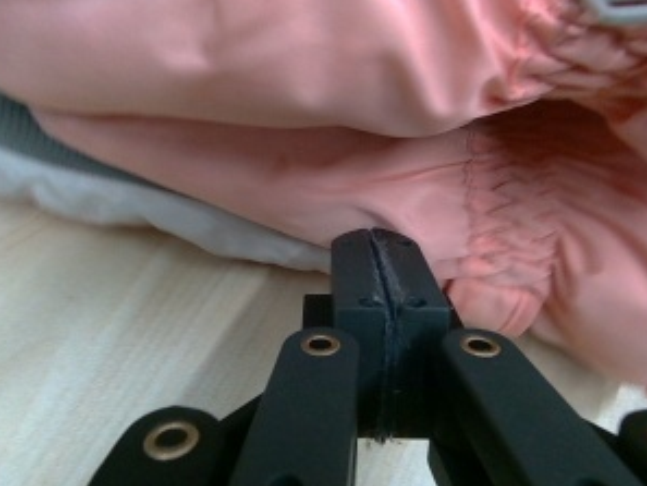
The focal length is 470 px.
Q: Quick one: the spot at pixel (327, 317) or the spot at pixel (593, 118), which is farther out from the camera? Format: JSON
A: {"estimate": "spot at pixel (593, 118)"}
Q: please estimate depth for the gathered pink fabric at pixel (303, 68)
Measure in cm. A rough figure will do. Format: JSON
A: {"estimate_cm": 9}
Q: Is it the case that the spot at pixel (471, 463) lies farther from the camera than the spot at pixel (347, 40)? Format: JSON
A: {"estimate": false}
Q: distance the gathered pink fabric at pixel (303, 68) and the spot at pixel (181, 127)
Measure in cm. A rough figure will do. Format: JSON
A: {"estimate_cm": 4}
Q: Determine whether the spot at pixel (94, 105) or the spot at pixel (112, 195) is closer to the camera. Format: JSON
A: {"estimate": "spot at pixel (94, 105)"}
